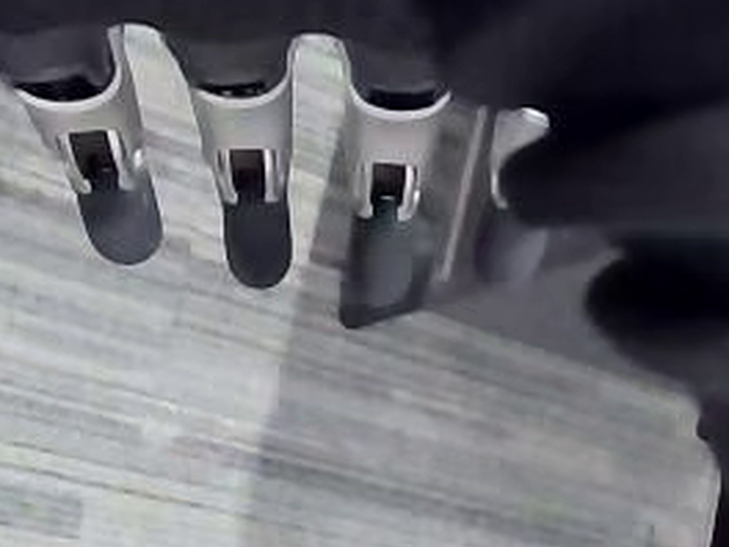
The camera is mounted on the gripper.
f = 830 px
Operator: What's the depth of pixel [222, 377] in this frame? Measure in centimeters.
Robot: 60.2 cm
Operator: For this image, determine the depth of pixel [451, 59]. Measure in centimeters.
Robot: 7.6 cm
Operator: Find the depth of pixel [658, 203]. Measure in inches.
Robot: 2.5 in
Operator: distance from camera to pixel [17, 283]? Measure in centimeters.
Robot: 56.2 cm
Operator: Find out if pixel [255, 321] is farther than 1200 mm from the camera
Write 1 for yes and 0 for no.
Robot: 0
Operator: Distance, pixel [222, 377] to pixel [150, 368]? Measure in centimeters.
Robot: 5.2 cm
